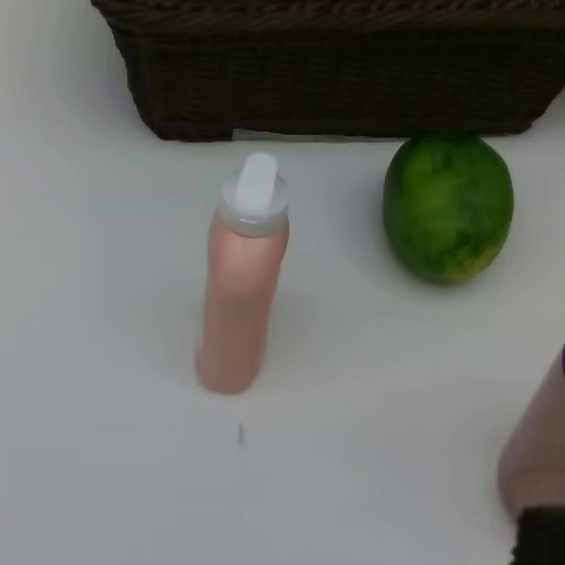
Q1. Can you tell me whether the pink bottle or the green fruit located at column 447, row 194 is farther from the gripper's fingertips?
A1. The green fruit.

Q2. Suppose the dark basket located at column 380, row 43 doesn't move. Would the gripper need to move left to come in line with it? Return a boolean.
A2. False

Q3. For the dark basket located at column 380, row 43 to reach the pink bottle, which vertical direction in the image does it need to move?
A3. Down.

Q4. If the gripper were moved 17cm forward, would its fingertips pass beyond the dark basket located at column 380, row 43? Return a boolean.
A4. False

